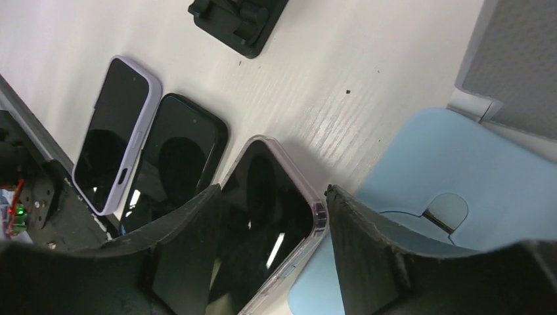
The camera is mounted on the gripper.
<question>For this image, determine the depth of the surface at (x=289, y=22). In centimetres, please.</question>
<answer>19.2 centimetres</answer>
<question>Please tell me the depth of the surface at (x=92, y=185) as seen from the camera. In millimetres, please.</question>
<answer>289 millimetres</answer>
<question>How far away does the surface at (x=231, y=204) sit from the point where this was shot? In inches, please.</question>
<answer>7.3 inches</answer>
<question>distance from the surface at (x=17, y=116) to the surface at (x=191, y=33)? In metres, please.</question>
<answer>0.338 metres</answer>
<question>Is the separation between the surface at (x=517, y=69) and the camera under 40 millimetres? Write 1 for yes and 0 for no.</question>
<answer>0</answer>
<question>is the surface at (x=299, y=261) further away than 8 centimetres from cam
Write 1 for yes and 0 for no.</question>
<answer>1</answer>
